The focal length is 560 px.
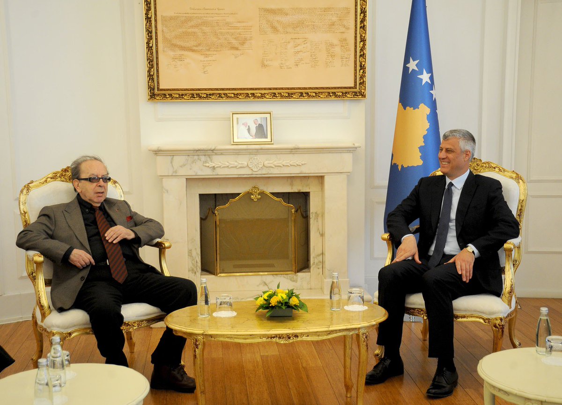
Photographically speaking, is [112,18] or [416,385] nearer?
[416,385]

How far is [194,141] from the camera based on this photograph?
429 centimetres

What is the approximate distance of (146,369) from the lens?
10.7ft

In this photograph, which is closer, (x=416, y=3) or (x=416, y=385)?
(x=416, y=385)

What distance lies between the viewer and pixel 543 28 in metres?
4.61

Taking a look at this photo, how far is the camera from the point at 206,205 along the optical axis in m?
4.45

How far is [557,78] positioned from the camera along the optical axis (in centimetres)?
465

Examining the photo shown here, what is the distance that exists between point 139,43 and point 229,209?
1430 millimetres

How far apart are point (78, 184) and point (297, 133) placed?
1777 millimetres

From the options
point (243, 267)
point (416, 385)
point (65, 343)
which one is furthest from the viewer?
point (243, 267)

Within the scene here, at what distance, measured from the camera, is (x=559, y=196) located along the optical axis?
4711 mm

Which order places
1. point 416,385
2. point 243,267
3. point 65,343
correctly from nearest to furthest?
point 416,385 → point 65,343 → point 243,267

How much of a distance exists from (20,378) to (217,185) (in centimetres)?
247

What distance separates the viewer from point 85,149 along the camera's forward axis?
4.45 m

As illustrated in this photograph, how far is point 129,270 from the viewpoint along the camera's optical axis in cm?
315

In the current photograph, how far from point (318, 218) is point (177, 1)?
197cm

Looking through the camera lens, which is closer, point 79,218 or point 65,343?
point 79,218

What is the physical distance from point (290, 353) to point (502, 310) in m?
1.33

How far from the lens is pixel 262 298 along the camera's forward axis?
2.70m

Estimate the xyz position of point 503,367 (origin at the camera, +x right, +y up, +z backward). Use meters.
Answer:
(0.85, -0.63, -2.14)

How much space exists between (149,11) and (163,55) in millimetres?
321

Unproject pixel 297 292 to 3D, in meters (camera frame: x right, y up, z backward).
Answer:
(0.13, -0.73, -4.50)

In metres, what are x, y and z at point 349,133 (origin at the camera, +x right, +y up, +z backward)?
(0.53, 0.54, -4.37)
